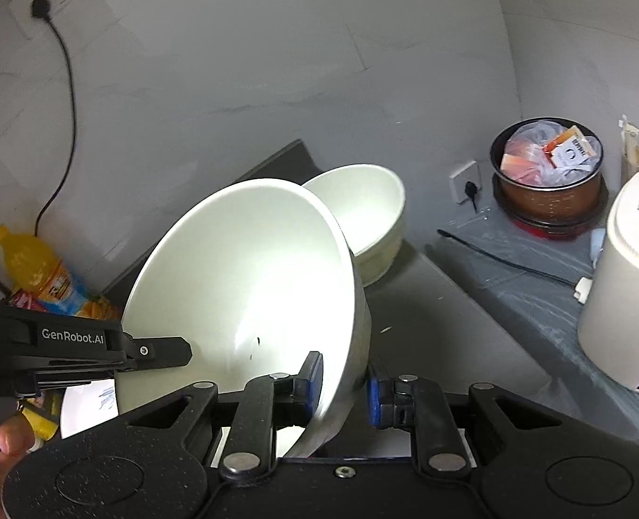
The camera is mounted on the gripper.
- the point at (388, 204) or the point at (416, 20) farther away: the point at (416, 20)
- the point at (355, 209) camera depth: 16.0 inches
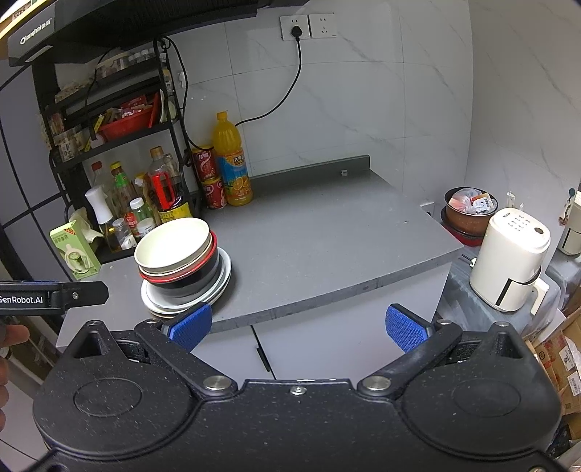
- the point at (406, 27) or the point at (405, 339) farther away: the point at (406, 27)
- the point at (488, 277) camera depth: 25.1 inches
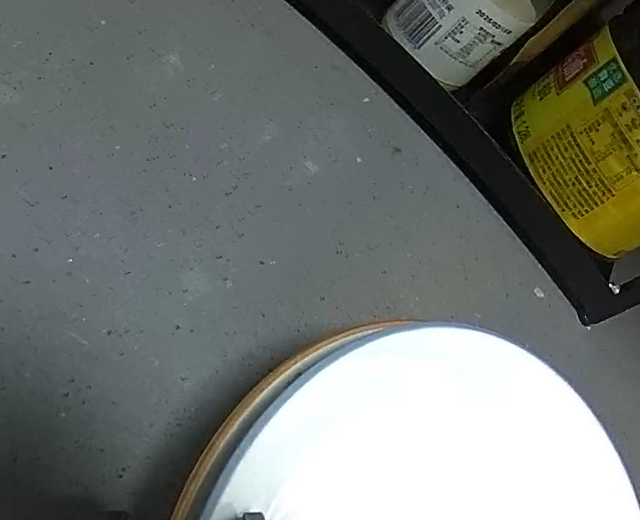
- the point at (131, 53) or the point at (296, 3) farther away: the point at (296, 3)
- the point at (62, 171) camera depth: 8.1 inches
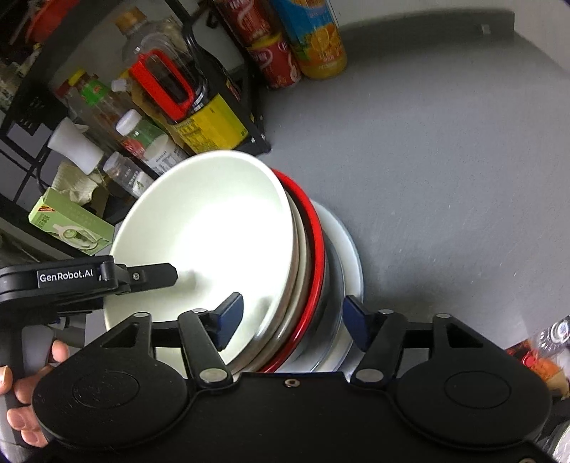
- the point at (249, 219) or the point at (357, 51) farther away: the point at (357, 51)
- the point at (309, 82) camera depth: 15.1 inches
